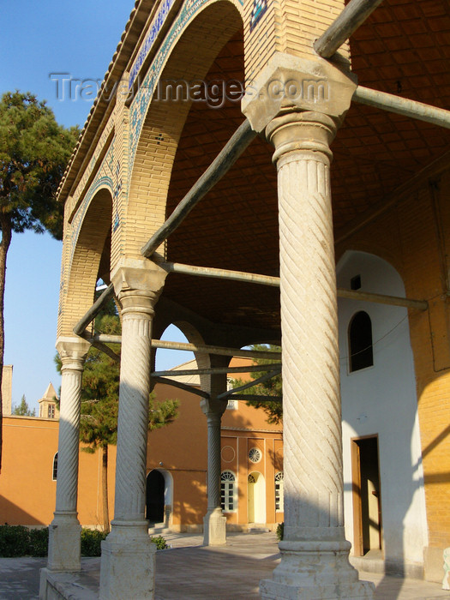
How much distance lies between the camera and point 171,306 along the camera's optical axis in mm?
15227

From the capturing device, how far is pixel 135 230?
785cm

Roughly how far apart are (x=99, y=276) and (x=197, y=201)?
763 cm

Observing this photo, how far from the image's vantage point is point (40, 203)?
669 inches

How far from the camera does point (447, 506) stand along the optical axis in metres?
7.84

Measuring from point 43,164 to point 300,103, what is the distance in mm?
13889

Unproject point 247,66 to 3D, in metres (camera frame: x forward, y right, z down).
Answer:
(4.79, 0.17, -1.78)

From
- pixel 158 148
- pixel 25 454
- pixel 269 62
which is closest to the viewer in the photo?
pixel 269 62

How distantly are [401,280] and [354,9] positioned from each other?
5.81 meters

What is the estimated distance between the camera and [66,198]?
41.3ft

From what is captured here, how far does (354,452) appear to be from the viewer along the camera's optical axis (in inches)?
390

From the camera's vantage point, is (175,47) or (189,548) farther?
(189,548)

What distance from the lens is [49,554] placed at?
9.78 metres

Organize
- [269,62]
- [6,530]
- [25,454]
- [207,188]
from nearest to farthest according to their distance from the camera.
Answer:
1. [269,62]
2. [207,188]
3. [6,530]
4. [25,454]

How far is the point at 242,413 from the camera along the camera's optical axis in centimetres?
2702

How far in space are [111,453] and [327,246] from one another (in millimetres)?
20050

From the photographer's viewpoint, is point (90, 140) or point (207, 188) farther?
point (90, 140)

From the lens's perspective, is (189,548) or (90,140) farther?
(189,548)

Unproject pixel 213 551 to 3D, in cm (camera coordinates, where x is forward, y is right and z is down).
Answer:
(1298, -25, 520)

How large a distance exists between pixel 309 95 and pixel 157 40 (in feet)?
12.4

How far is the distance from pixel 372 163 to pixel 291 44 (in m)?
5.00

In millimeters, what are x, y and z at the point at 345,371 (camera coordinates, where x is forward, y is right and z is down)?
(10438, 1995, 1190)

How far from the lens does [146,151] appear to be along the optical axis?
7.82 meters
